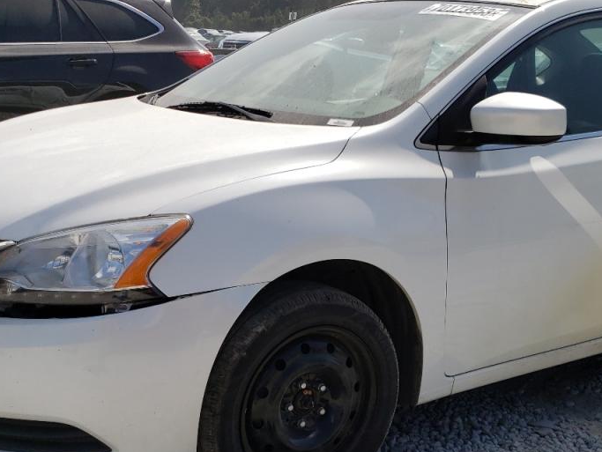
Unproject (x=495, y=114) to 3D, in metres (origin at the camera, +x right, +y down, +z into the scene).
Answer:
(0.65, -0.37, 3.21)

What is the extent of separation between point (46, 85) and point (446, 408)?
494cm

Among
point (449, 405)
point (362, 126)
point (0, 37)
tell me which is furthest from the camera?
point (0, 37)

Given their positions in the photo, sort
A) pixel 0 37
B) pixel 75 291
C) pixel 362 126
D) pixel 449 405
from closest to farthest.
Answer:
pixel 75 291, pixel 362 126, pixel 449 405, pixel 0 37

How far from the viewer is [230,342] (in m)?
2.81

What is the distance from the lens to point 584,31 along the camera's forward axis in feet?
12.5

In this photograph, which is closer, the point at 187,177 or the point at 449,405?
the point at 187,177

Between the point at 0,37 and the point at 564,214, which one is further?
the point at 0,37

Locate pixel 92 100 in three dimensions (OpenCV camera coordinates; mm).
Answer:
(-1664, -1005, 7955)

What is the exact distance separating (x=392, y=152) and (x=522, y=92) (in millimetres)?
635

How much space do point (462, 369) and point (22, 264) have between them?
1553 millimetres

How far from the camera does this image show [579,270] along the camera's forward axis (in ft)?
11.8

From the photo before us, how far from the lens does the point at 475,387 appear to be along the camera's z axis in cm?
346

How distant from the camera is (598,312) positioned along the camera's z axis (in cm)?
373

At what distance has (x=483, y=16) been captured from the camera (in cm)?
375

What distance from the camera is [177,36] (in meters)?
8.37

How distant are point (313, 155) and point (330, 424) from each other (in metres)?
0.87

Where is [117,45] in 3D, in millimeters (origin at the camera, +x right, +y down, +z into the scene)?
(-1485, -1462, 8079)

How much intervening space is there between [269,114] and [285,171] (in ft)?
1.98

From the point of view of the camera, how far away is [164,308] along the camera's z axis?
2678mm

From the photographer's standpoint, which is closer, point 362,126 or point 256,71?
point 362,126

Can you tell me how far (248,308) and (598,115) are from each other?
1722 mm

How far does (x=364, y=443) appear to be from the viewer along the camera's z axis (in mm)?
3195
